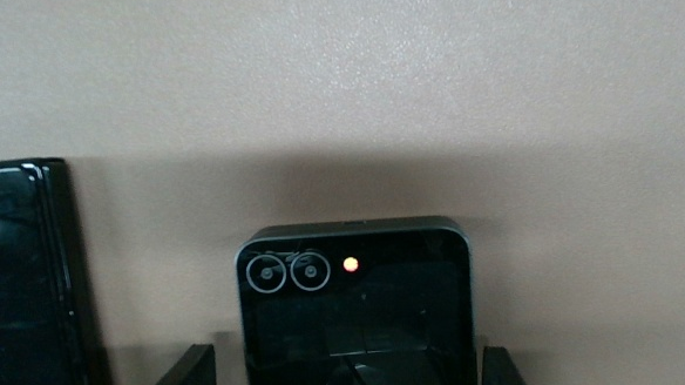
1. After a 90-degree clockwise rotation of the image, is the flip phone seen at x=353, y=296 positioned above or below the long slim black slab seen at x=36, y=286?
Options: above | below
below
2. If the picture were mirrored vertically, on which side of the long slim black slab seen at x=36, y=286 would the flip phone seen at x=353, y=296 show up, left or right?
Options: right | left
right
